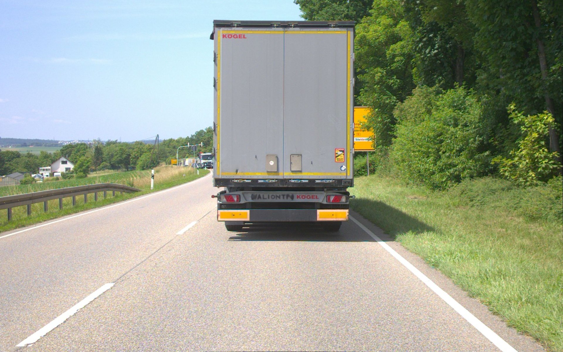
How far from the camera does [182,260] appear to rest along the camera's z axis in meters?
15.0

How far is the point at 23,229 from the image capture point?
23418mm

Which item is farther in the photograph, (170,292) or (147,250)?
(147,250)

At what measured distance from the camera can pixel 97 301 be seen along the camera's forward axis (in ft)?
35.4

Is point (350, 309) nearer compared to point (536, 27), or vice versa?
point (350, 309)

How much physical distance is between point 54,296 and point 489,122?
999 inches

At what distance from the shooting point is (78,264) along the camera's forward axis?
14898 mm

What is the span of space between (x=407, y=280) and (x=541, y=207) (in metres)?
11.7

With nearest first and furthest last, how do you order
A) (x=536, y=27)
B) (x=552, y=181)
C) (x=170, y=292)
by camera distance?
(x=170, y=292), (x=552, y=181), (x=536, y=27)

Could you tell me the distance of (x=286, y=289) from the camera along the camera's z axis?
1179 cm

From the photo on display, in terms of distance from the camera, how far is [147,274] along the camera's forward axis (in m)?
13.2

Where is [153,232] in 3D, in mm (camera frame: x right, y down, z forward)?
(-2562, 1219, 20419)

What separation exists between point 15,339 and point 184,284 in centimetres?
371

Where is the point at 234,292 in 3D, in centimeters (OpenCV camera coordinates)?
(-52, 137, 1156)

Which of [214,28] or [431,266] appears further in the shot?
[214,28]

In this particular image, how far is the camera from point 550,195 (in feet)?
81.5

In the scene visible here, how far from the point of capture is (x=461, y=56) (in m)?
46.0

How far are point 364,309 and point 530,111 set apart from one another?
2024 centimetres

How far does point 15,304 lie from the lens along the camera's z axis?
1077cm

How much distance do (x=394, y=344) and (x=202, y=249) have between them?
28.5 feet

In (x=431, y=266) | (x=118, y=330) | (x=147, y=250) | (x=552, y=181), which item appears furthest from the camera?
(x=552, y=181)

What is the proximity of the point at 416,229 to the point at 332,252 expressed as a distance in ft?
15.1

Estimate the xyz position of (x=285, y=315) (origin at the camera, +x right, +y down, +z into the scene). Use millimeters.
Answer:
(53, 1403, 9951)
